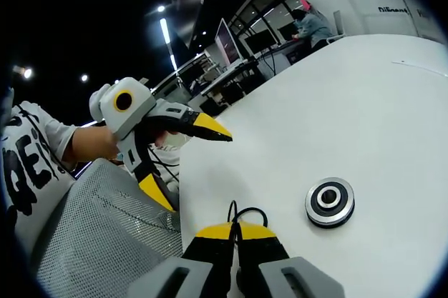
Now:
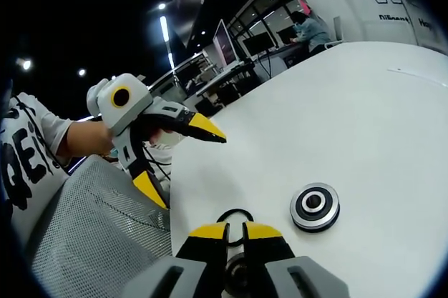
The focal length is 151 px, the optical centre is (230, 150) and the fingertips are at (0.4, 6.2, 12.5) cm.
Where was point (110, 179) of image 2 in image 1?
[117, 182]
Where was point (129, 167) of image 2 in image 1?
[134, 170]
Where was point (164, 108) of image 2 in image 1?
[168, 109]
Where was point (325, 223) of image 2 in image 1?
[340, 219]
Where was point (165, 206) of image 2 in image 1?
[172, 208]
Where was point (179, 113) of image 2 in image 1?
[184, 113]
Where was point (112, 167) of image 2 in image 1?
[118, 170]
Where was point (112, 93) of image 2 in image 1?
[114, 97]
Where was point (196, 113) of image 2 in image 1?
[200, 113]
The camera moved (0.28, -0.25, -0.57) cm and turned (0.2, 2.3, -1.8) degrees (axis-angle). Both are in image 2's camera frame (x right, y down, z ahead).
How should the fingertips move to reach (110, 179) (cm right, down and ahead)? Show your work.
Same point in image 1: (117, 182)
Lens distortion: too large to triangulate
Depth ≈ 20.9 cm
Right of the camera ≈ -22.0 cm
Down from the camera ≈ 5.4 cm
From the fingertips = (right, down, depth) - fingertips = (-22.0, 5.4, 20.9) - (0.4, 6.2, 12.5) = (-22.4, -0.8, 8.4) cm
Between the fingers? no
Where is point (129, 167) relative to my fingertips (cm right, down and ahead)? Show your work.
Same point in image 1: (134, 170)
Lens distortion: too large to triangulate
Depth ≈ 14.6 cm
Right of the camera ≈ -11.8 cm
Down from the camera ≈ 2.0 cm
From the fingertips = (right, down, depth) - fingertips = (-11.8, 2.0, 14.6) - (0.4, 6.2, 12.5) = (-12.2, -4.2, 2.1) cm
Between the fingers? no
